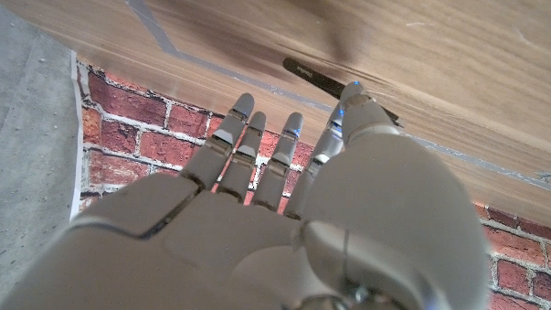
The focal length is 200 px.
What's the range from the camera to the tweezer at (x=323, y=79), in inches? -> 6.2
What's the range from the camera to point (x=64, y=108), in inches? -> 14.1
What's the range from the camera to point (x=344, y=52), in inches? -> 5.2
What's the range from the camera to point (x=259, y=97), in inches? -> 10.5
